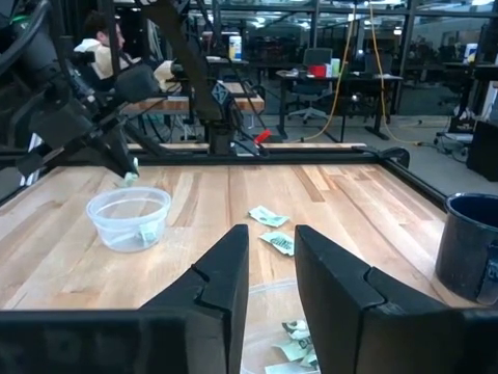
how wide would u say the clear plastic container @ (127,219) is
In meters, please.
Roughly 0.086m.
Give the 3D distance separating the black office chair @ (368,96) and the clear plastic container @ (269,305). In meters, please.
The distance is about 3.683m.
